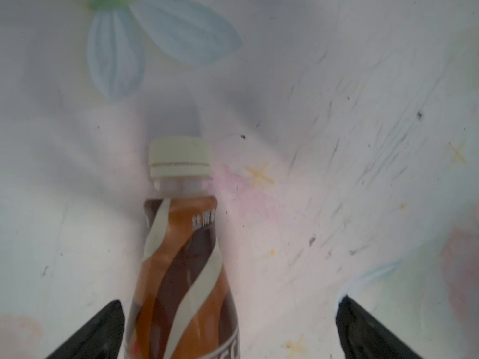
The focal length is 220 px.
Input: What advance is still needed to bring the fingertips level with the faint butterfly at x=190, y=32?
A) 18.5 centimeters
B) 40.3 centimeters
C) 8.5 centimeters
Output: C) 8.5 centimeters
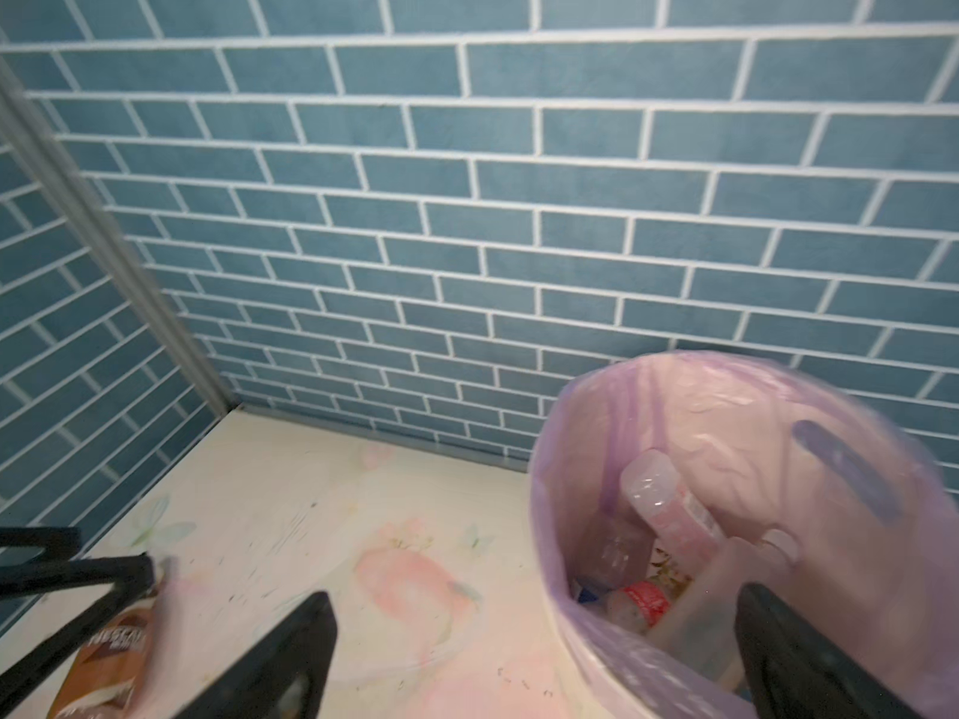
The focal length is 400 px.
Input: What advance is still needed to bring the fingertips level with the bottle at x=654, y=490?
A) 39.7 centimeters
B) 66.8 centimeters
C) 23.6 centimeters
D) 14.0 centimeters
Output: C) 23.6 centimeters
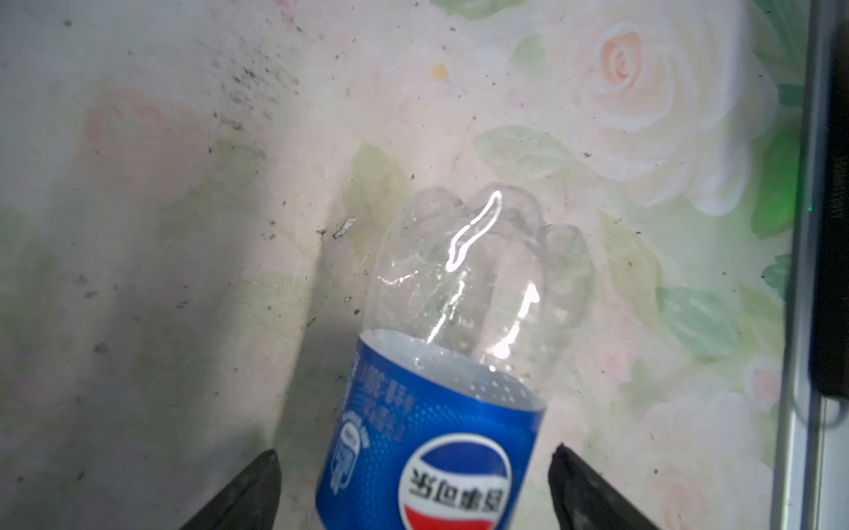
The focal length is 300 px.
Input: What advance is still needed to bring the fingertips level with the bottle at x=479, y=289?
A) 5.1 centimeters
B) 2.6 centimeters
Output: A) 5.1 centimeters
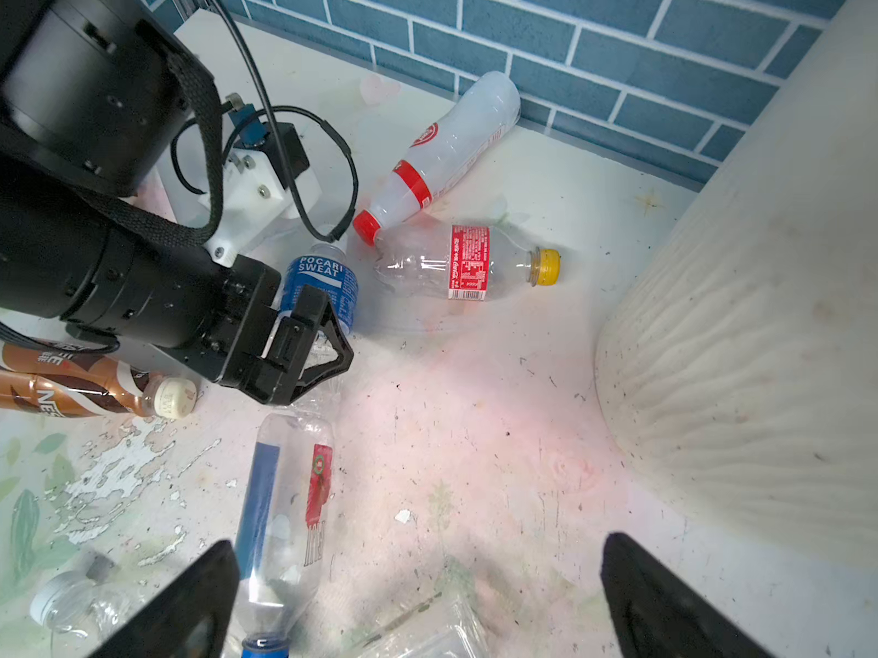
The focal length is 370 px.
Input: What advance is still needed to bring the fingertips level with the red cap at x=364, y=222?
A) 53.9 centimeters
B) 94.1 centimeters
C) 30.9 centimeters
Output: C) 30.9 centimeters
